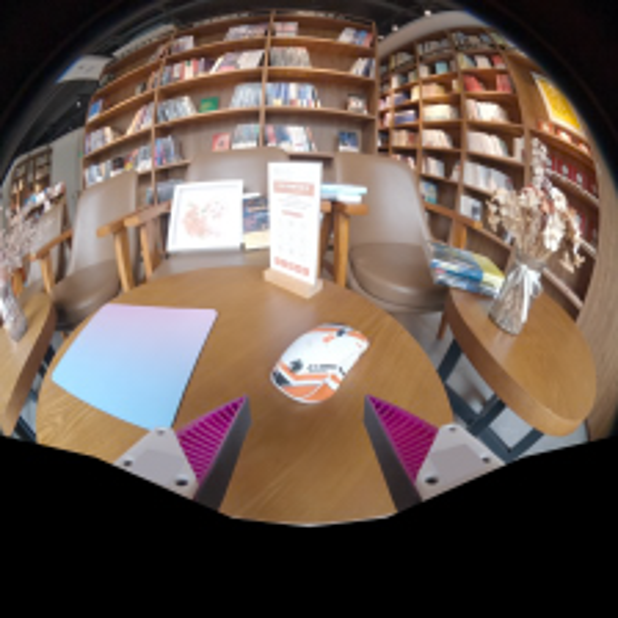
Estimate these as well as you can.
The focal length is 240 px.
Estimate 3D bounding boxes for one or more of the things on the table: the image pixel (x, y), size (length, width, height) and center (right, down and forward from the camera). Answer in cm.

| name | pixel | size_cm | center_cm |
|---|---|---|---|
| white orange computer mouse | [313, 368] | [11.0, 5.7, 4.0] | [1.5, 5.6, 25.5] |

